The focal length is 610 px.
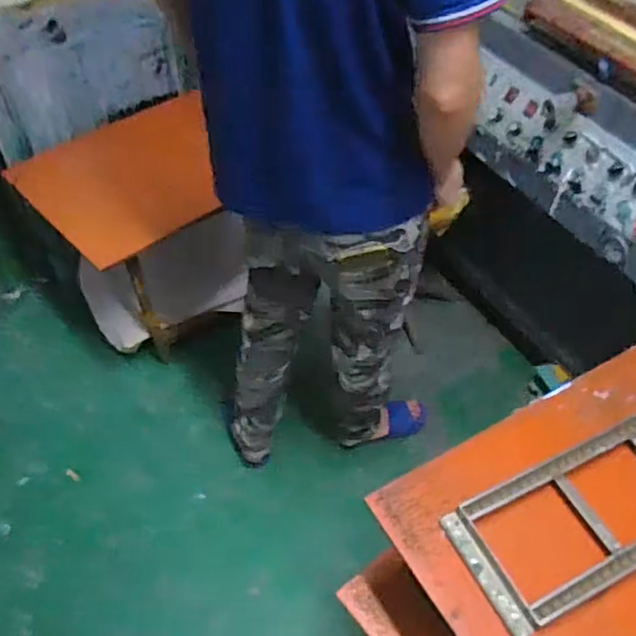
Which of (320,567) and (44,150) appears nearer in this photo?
(320,567)

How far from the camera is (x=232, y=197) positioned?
1.06 meters

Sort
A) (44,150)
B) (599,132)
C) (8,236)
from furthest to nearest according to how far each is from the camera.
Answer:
(8,236)
(44,150)
(599,132)

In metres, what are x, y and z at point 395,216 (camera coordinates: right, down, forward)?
(0.123, -0.156, 0.979)

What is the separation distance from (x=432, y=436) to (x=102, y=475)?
0.97 metres

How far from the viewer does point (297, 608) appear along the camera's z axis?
4.499ft

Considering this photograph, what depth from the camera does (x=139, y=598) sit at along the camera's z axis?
1.45 meters

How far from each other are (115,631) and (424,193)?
1.21 metres

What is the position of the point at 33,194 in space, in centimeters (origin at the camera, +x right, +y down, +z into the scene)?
(-72.7, -30.8, 165.8)

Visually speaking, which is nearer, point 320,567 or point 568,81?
point 568,81

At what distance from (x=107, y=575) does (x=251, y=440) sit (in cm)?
49.2

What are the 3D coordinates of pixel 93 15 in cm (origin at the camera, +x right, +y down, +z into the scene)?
(-55.0, -73.7, 164.1)

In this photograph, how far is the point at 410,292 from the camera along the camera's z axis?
1106mm

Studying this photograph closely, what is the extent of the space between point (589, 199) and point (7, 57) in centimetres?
138.7

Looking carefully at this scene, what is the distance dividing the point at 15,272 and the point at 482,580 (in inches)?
70.02

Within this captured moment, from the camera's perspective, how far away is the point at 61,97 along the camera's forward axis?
1.70 meters

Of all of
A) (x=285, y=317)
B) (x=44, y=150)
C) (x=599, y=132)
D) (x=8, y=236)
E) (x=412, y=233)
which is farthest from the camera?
(x=8, y=236)

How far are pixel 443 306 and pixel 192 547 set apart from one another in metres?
1.00

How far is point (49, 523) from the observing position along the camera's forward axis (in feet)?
5.16

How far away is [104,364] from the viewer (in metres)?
1.84

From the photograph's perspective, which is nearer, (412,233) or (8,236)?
(412,233)

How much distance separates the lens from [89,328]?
76.13 inches

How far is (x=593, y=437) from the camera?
963mm
